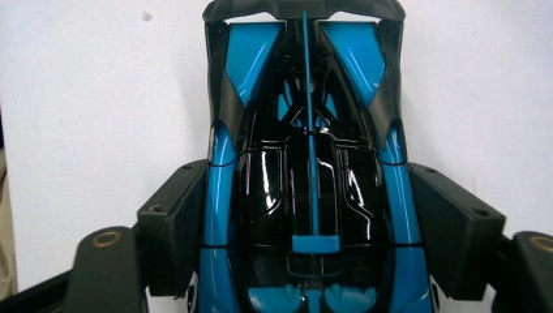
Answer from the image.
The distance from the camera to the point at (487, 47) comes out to 0.132 meters.
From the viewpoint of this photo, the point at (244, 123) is 0.078 meters away.
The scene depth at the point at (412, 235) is 0.072 meters.
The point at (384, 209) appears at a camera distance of 0.073 meters.
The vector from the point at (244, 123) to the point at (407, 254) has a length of 0.054 meters.
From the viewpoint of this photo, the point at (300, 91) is 0.079 meters away.
